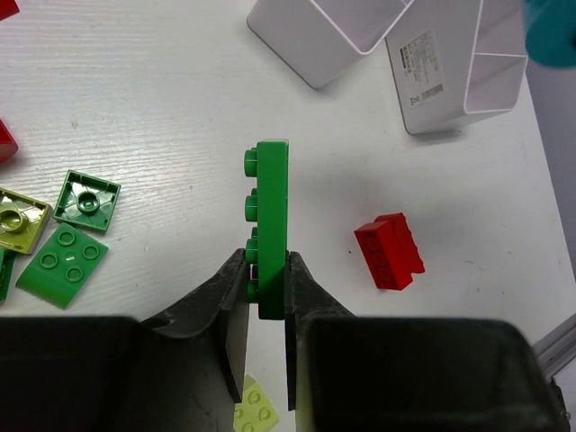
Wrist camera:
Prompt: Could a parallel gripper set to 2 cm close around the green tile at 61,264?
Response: no

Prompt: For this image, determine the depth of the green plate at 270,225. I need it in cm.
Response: 12.1 cm

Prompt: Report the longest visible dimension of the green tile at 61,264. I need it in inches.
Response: 1.8 in

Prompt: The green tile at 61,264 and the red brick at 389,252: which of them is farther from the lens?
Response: the red brick

